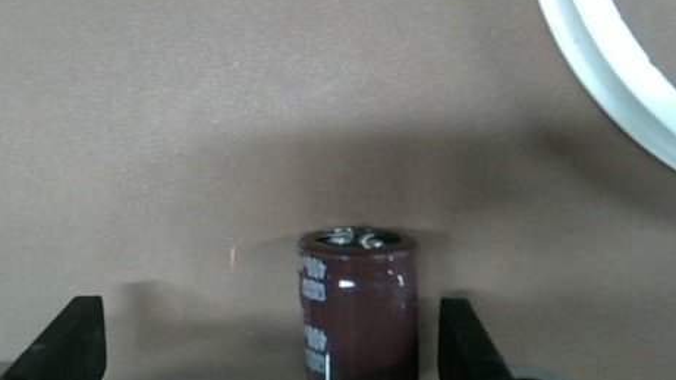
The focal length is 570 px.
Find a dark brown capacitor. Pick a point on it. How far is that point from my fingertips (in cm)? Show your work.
Where the fingertips would meet: pixel (272, 329), depth: about 16.4 cm
Dark brown capacitor: pixel (358, 344), depth: about 12.9 cm
Ahead = object depth - fingertip depth = 12.9 - 16.4 = -3.5 cm
Right of the fingertips: about 2.2 cm
Down from the fingertips: about -1.0 cm
Distance = sqrt(ahead^2 + right^2 + down^2) = sqrt((-3.5)^2 + 2.2^2 + (-1.0)^2) = 4.3 cm
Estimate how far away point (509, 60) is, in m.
0.151
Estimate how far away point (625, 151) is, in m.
0.147
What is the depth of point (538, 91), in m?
0.150
